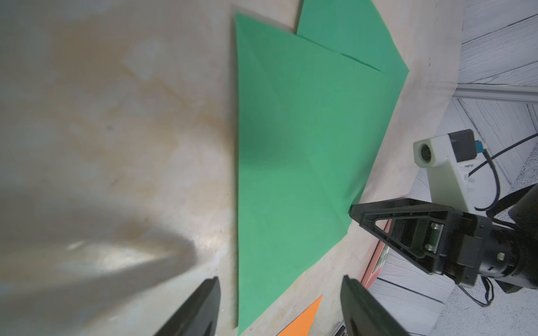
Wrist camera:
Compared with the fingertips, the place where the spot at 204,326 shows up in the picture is lower.
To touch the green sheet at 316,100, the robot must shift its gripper 0.03m to the right, 0.07m up and 0.06m forward.
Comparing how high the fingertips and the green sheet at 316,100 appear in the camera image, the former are lower.
